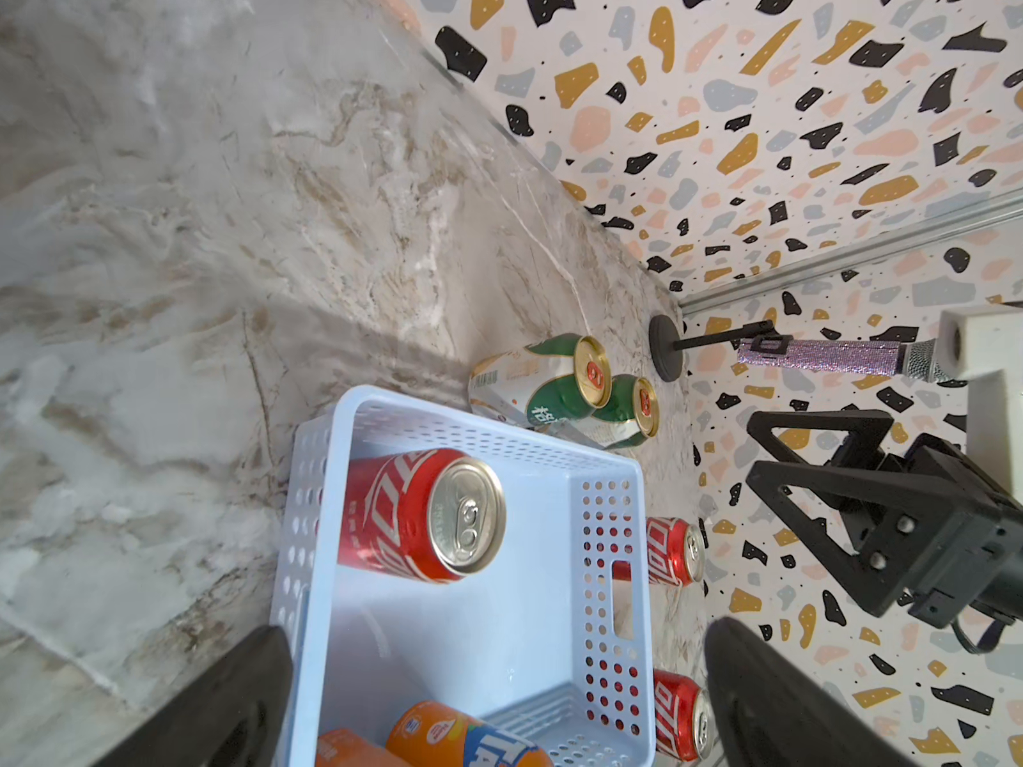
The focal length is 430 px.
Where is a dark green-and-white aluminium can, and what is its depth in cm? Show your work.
Pixel: (539, 385)
Opposite edges: (469, 395), (610, 369)
Size in pixels = √((610 - 469)² + (395 - 369)²) = 143 px
True size ≈ 11.9 cm
Distance = focal length × true size / size in pixels = 430 × 11.9 / 143 = 35.8 cm
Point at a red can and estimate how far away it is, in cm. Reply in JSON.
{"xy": [424, 499], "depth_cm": 20.0}
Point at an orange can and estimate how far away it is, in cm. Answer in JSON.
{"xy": [437, 736], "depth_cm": 26.2}
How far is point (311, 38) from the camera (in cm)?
31.6
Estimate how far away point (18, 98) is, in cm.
19.9
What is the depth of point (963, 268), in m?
0.648
